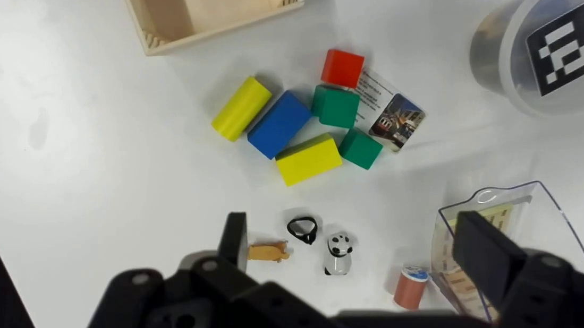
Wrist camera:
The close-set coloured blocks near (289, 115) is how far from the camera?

approx. 0.361 m

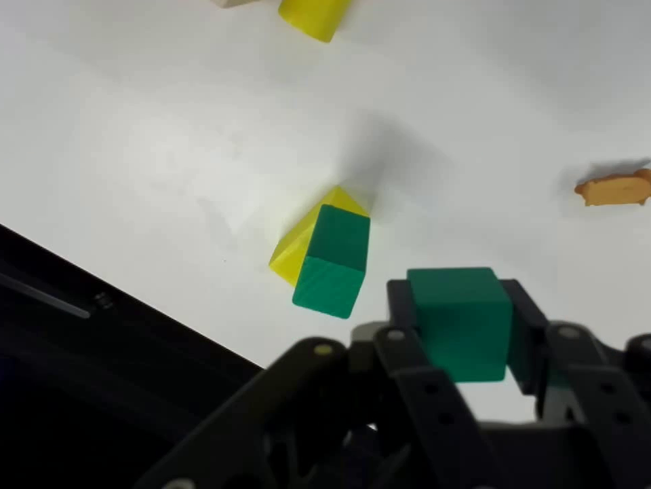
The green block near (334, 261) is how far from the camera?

approx. 0.233 m

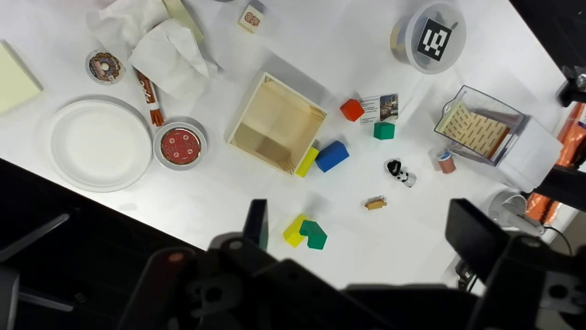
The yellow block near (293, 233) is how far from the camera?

approx. 0.666 m

